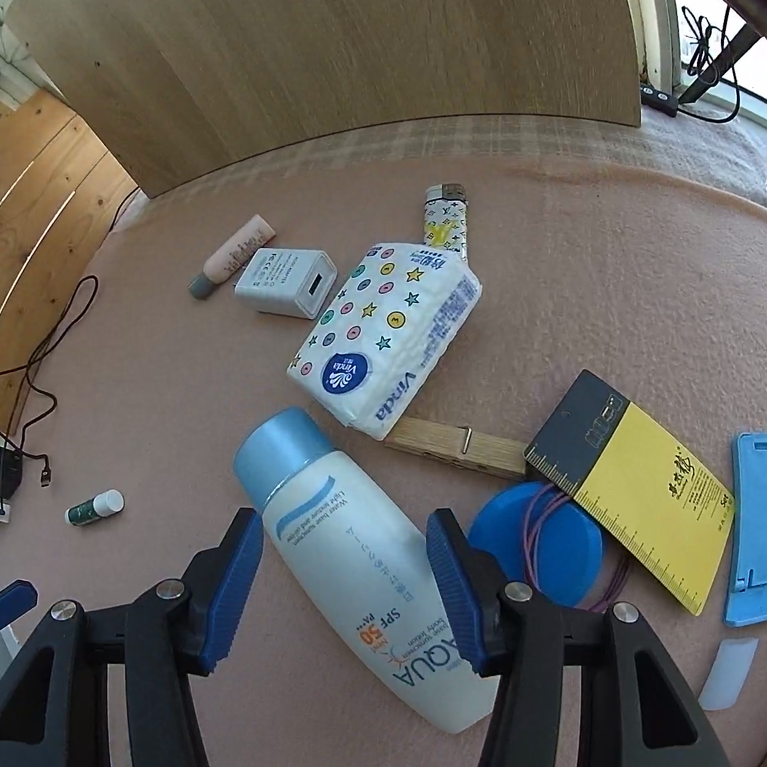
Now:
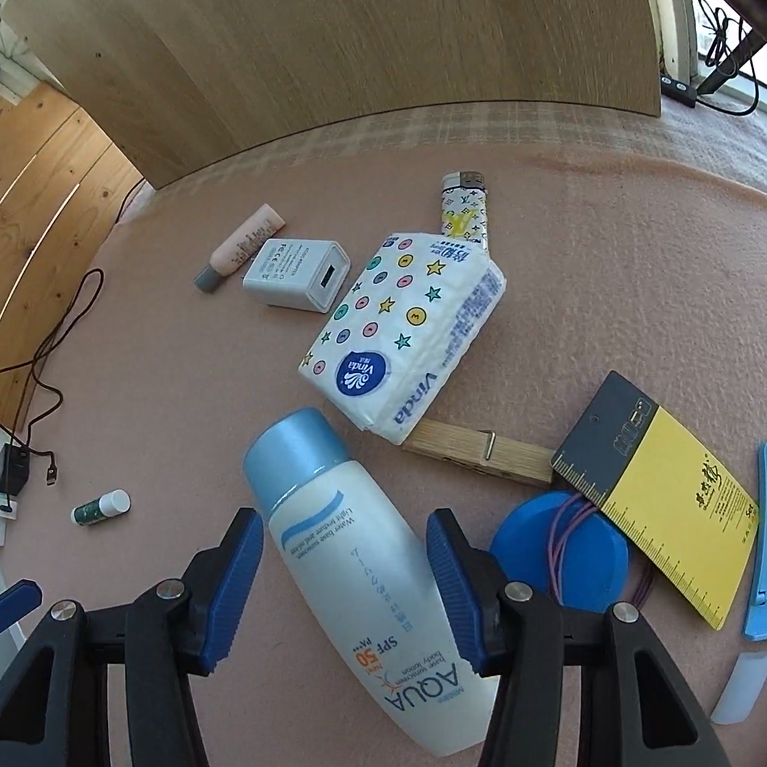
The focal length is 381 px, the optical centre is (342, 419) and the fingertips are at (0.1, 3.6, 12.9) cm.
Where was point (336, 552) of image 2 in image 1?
[331, 532]
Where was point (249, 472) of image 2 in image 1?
[239, 469]
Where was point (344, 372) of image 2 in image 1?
[329, 372]
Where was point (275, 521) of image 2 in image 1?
[269, 512]
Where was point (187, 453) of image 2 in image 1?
[181, 454]
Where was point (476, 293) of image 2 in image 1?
[452, 298]
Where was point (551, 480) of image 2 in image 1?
[525, 472]
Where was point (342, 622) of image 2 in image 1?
[340, 603]
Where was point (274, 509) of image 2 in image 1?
[267, 501]
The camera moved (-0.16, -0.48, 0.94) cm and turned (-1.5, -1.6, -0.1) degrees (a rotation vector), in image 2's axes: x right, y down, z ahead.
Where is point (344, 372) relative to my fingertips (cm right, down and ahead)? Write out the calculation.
In image 1: (329, 372)
Lens distortion: small
Corrected for the turn = (329, 372) rotated by (1.5, 1.6, 0.1) degrees = (340, 362)
Shift in y = 362 − 372 = -10 px
Pixels from centre = 362 − 419 = -57 px
Depth = (focal length × move down − pixels from centre × move ahead) / shift = (381 × (-0.48) − (-57) × 0.94) / (-10) = (-182.88 − (-53.58)) / (-10) = -129.3 / (-10) = 12.9 cm
Right of the camera = (x − centre x) × depth / focal length = (344 − 342) × 12.9 / 381 = 0.1 cm
Down from the camera = (y − centre y) × depth / focal length = (372 − 419) × 12.9 / 381 = -1.6 cm
Offset = (right, down, depth) − fingertips = (0.1, -1.6, 12.9) − (0.1, 3.6, 12.9) = (0.0, -5.2, 0.0) cm
If I closed now, would that point be between the fingertips? no
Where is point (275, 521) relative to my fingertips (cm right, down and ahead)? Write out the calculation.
In image 1: (269, 512)
Lens distortion: small
Corrected for the turn = (269, 512) rotated by (1.5, 1.6, 0.1) degrees = (280, 501)
Shift in y = 501 − 521 = -20 px
Pixels from centre = 501 − 419 = 82 px
Depth = (focal length × move down − pixels from centre × move ahead) / shift = (381 × (-0.48) − 82 × 0.94) / (-20) = (-182.88 − 77.08) / (-20) = -259.96 / (-20) = 13.0 cm
Right of the camera ≈ -2.4 cm
Down from the camera ≈ 3.6 cm
Offset = (right, down, depth) − fingertips = (-2.4, 3.6, 13.0) − (0.1, 3.6, 12.9) = (-2.5, 0.0, 0.1) cm
If I closed now, would that point be between the fingertips? maybe
